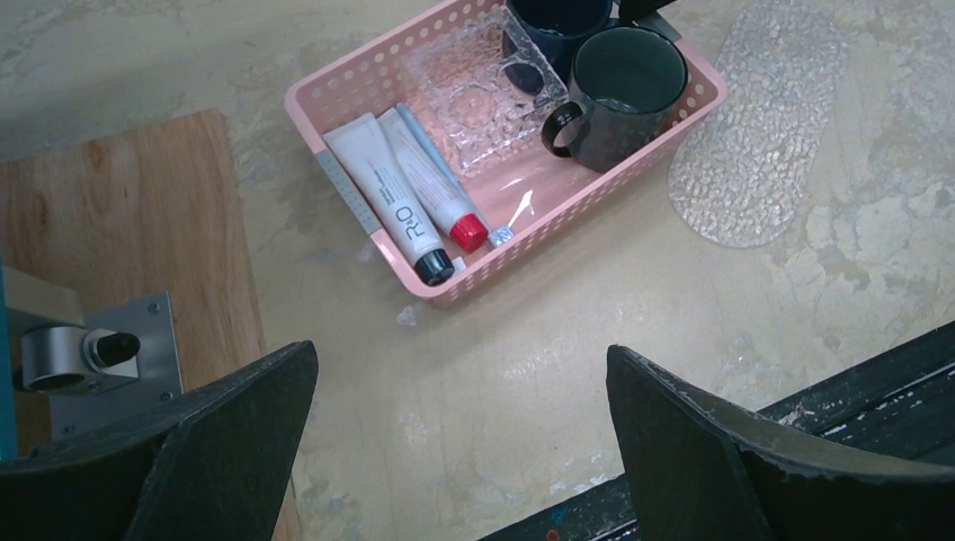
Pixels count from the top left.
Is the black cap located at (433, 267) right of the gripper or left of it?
left
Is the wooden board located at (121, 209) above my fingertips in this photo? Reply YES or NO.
YES
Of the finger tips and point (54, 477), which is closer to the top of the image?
the finger tips
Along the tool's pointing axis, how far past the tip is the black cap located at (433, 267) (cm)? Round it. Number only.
17
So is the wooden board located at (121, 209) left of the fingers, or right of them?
left
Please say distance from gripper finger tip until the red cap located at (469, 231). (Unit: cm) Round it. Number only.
25
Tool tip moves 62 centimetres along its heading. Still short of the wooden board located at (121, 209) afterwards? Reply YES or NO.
NO
